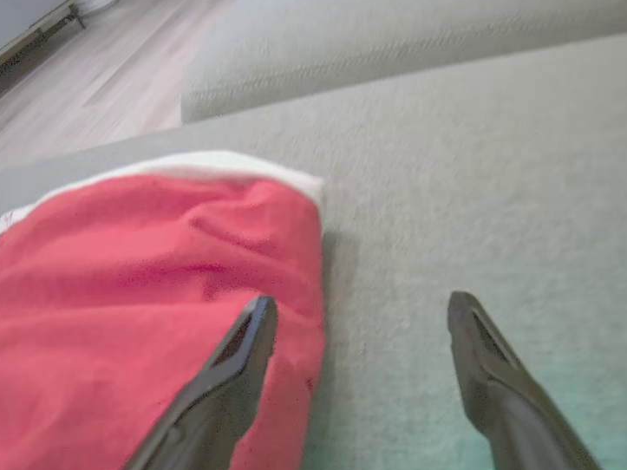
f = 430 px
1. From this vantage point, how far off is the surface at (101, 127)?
151.3 cm
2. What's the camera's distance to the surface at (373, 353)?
14.3 cm
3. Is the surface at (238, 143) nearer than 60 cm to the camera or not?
yep
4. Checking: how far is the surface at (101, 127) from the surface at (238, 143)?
141.4 cm
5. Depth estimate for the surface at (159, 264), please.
14.1 cm
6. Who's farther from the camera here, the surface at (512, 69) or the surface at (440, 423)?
the surface at (512, 69)
